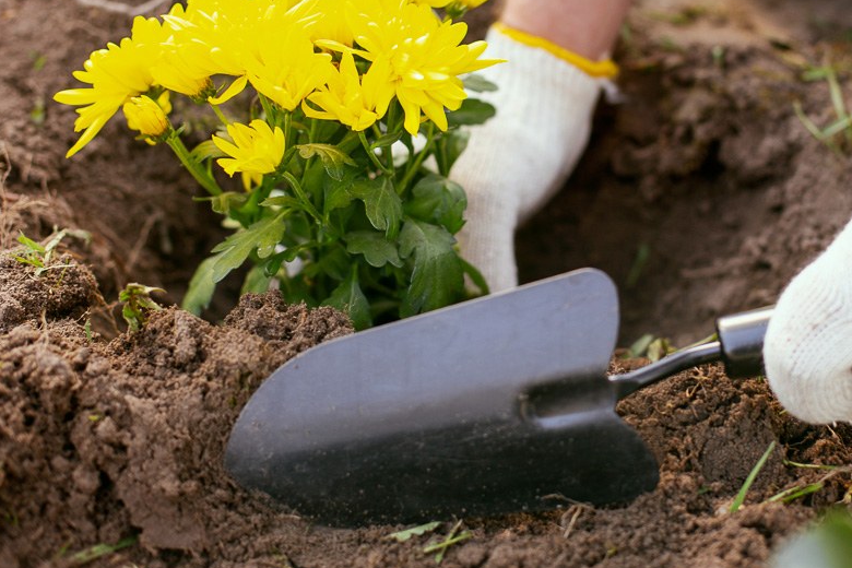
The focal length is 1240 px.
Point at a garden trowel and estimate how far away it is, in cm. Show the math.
Position in the image: (465, 411)
Edges: (225, 459), (760, 352)
Size in the image = √((760 − 225)² + (459 − 352)²) = 546 px
Actual size ≈ 20.6 cm
Distance = focal length × actual size / size in the image = 1240 × 20.6 / 546 = 46.8 cm
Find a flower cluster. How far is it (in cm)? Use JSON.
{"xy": [315, 107], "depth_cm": 46.9}
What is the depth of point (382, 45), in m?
0.436
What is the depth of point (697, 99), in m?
0.706
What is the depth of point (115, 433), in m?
0.452
